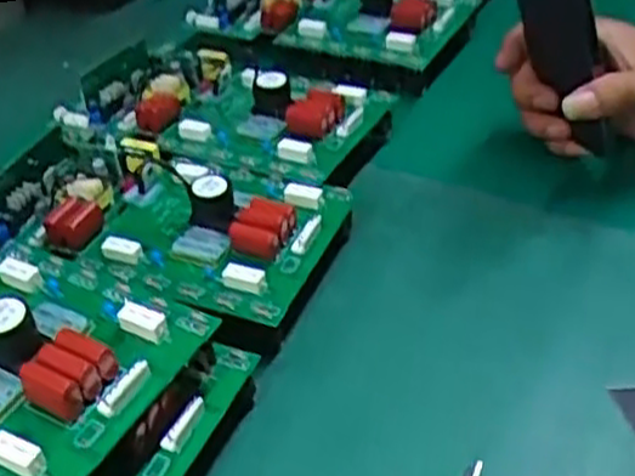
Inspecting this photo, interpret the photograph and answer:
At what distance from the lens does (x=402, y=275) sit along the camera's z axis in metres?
0.528

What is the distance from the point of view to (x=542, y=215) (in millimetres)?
568

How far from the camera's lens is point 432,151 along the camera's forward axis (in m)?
0.635

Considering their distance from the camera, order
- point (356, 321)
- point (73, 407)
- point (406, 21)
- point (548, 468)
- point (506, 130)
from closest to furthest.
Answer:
1. point (73, 407)
2. point (548, 468)
3. point (356, 321)
4. point (506, 130)
5. point (406, 21)

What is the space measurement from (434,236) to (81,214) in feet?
0.706

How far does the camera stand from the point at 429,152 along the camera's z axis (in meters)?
0.639

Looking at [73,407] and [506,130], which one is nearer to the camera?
[73,407]

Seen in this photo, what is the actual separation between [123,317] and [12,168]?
0.678ft

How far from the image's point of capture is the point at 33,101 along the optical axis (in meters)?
0.677

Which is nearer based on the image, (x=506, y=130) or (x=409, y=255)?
(x=409, y=255)

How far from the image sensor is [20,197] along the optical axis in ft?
1.742

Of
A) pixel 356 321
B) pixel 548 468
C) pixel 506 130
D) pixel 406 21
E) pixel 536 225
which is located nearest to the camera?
pixel 548 468

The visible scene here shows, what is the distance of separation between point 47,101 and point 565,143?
38.1cm

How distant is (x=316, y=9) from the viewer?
733 millimetres

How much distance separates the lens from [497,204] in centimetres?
58.4

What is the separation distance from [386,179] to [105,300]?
0.777 ft

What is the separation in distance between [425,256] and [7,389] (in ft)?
0.866

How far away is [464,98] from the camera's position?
596 mm

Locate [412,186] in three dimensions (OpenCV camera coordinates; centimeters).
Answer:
(6.3, -3.4, 58.2)

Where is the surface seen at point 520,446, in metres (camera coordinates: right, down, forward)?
(0.098, 0.101, 0.430)

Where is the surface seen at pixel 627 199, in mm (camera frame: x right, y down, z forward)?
(195, -24, 561)

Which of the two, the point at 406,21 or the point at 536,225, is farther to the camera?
the point at 406,21

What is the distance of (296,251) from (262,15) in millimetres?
291
